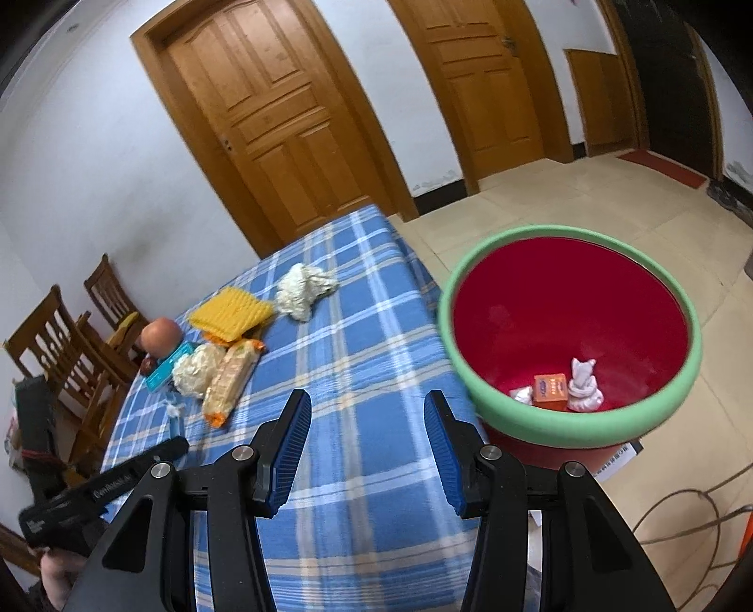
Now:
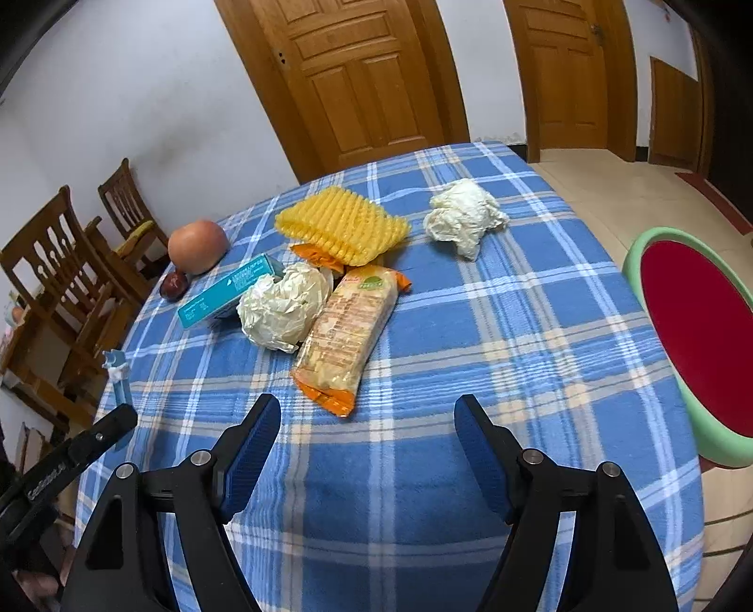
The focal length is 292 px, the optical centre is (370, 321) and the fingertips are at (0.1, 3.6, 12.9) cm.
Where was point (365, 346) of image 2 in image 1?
[232, 388]
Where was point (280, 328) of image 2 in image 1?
[192, 383]
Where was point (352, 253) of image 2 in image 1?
[226, 334]
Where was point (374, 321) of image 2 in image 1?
[237, 373]
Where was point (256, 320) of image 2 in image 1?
[179, 380]
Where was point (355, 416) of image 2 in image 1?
[229, 429]
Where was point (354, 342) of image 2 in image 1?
[225, 386]
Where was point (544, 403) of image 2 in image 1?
[321, 409]
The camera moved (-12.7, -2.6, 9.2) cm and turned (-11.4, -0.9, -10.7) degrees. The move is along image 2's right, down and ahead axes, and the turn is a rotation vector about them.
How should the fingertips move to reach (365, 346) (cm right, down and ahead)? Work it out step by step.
In image 1: (232, 388)
Lens distortion: too large to triangulate
Depth by eye ≈ 16.1 cm
Right of the camera = (x − centre x) × depth / focal length = (365 − 370) × 16.1 / 292 = -0.3 cm
Down from the camera = (y − centre y) × depth / focal length = (346 − 321) × 16.1 / 292 = 1.4 cm
Offset = (right, down, depth) − fingertips = (-0.3, 1.4, 16.1) − (0.1, 3.6, 12.9) = (-0.4, -2.2, 3.2) cm
Would closing now pinch that exact spot? no
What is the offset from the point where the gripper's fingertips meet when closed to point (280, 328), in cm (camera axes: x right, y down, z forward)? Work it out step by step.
In image 1: (192, 383)
Lens distortion: too large to triangulate
Depth by eye ≈ 16.6 cm
Right of the camera ≈ -5.3 cm
Down from the camera ≈ 0.4 cm
Offset = (right, down, depth) − fingertips = (-5.3, 0.4, 16.6) − (0.1, 3.6, 12.9) = (-5.4, -3.2, 3.7) cm
Would closing now pinch that exact spot? no
